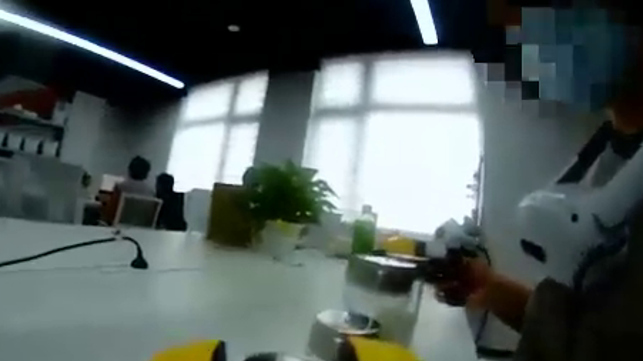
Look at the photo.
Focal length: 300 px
Operator: If a box is put right beside the metal lid at (387, 274) on its right-hand side in the picture, is it horizontally closer to the potted plant at (285, 193) than the metal lid at (387, 274) is?
Robot: no
Operator: If the image is revealed gradually from the bottom up, which of the potted plant at (285, 193) or the metal lid at (387, 274) appears last?
Robot: the potted plant
Operator: If the rule is 'grab the potted plant at (285, 193) unless it is closer to the camera than the metal lid at (387, 274)', should the potted plant at (285, 193) be grabbed?
Robot: yes
Operator: Suppose a haze effect is added that grows stronger toward the top of the picture; which of the potted plant at (285, 193) or the metal lid at (387, 274) looks hazier?
Robot: the potted plant
Operator: Excluding the object nearer the right edge of the view, which one remains, the potted plant at (285, 193) or the metal lid at (387, 274)?
Robot: the potted plant
Operator: Which direction should the metal lid at (387, 274) be pushed, toward the camera or away from the camera, so it ends up the same distance from the lens as the potted plant at (285, 193)?
Robot: away from the camera
